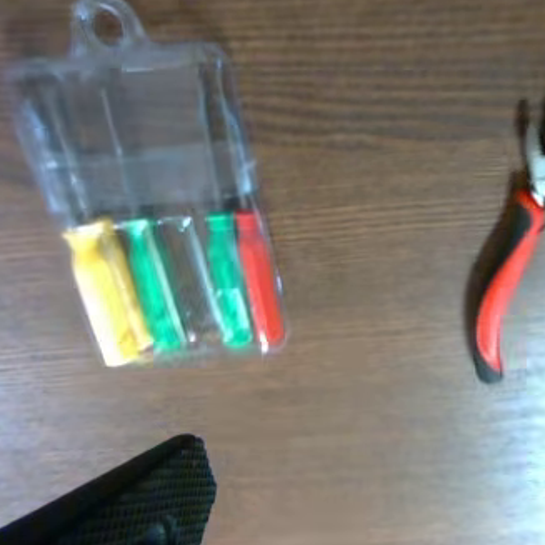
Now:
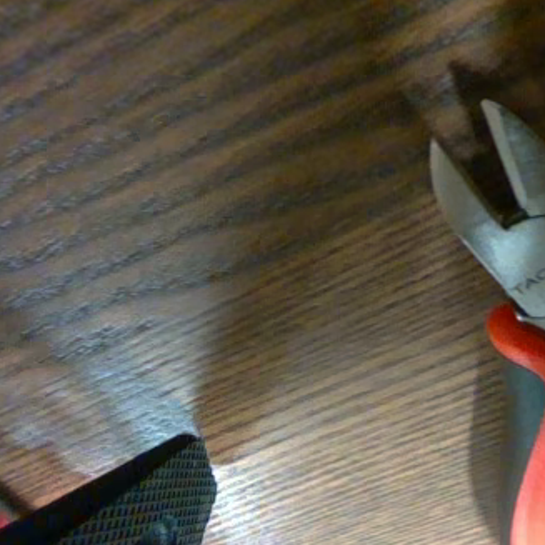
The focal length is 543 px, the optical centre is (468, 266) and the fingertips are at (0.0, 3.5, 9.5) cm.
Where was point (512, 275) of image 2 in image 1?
[536, 173]
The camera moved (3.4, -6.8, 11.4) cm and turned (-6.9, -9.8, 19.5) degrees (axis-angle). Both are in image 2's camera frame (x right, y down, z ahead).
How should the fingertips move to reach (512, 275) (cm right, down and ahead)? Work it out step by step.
Match in image 1: (536, 173)
Lens distortion: small
Corrected for the turn = (536, 173) rotated by (6.9, 9.8, -19.5) degrees = (586, 66)
Disparity in y = 66 - 275 = -209 px
Pixels from centre = 66 - 266 = -200 px
Depth = (focal length * move down - pixels from centre * move ahead) / disparity = (543 * (-6.8) - (-200) * 11.4) / (-209) = (-3692.4 - (-2280)) / (-209) = -1412.4 / (-209) = 6.8 cm
Right of the camera = (x - centre x) * depth / focal length = (512 - 468) * 6.8 / 543 = 0.6 cm
Down from the camera = (y - centre y) * depth / focal length = (275 - 266) * 6.8 / 543 = 0.1 cm
Offset = (right, down, depth) - fingertips = (0.6, 0.1, 6.8) - (0.0, 3.5, 9.5) = (0.6, -3.4, -2.7) cm
Between the fingers? no
